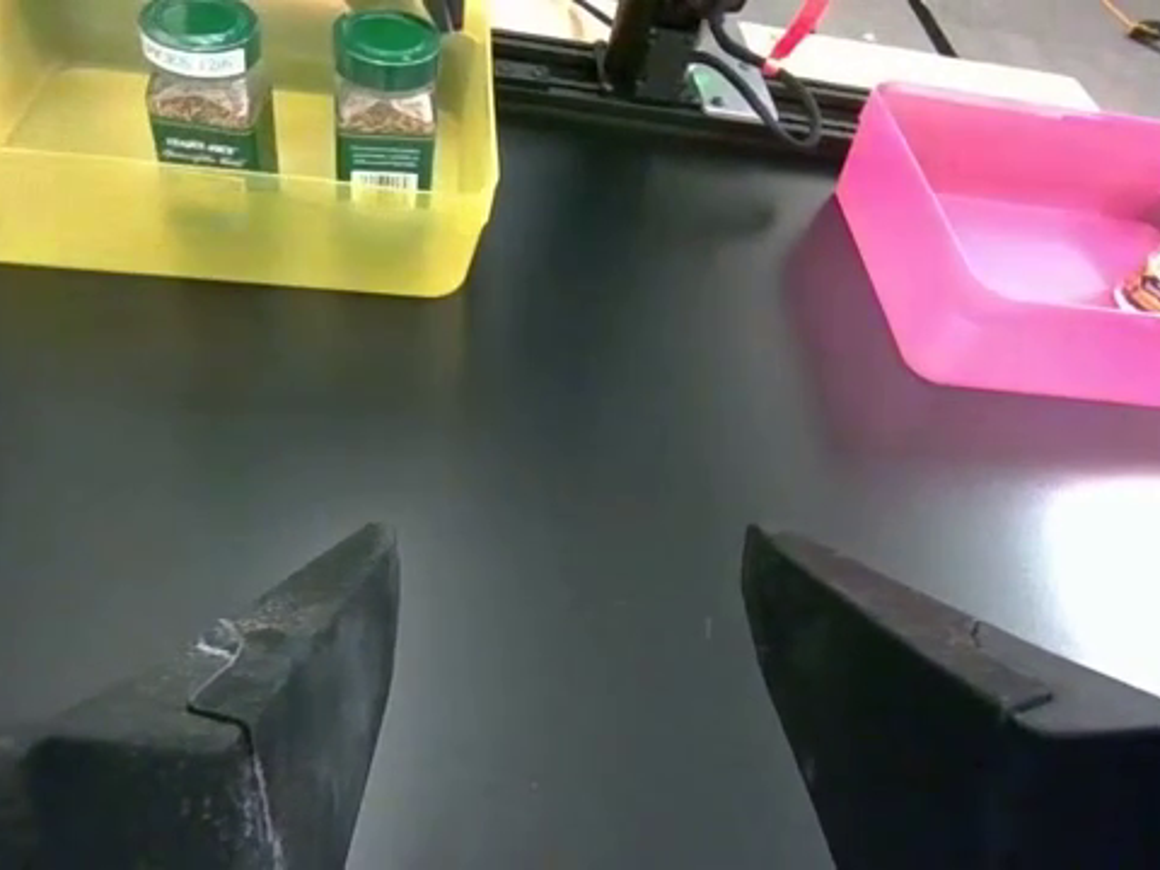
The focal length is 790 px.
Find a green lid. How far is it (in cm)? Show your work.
Position in the image: (387, 39)
Endpoints: (337, 51), (438, 51)
Size in the image = 438 − 337 = 101 px
Physical size ≈ 4.0 cm
Depth = focal length × physical size ÷ size in the image = 790 × 4.0 ÷ 101 = 31.3 cm
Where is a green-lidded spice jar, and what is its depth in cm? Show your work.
Position in the image: (211, 88)
Endpoints: (147, 90), (265, 82)
Size in the image = √((265 − 147)² + (90 − 82)²) = 118 px
Physical size ≈ 4.5 cm
Depth = focal length × physical size ÷ size in the image = 790 × 4.5 ÷ 118 = 30.1 cm
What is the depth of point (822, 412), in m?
0.38
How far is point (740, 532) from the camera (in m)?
0.33
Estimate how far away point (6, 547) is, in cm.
27.5
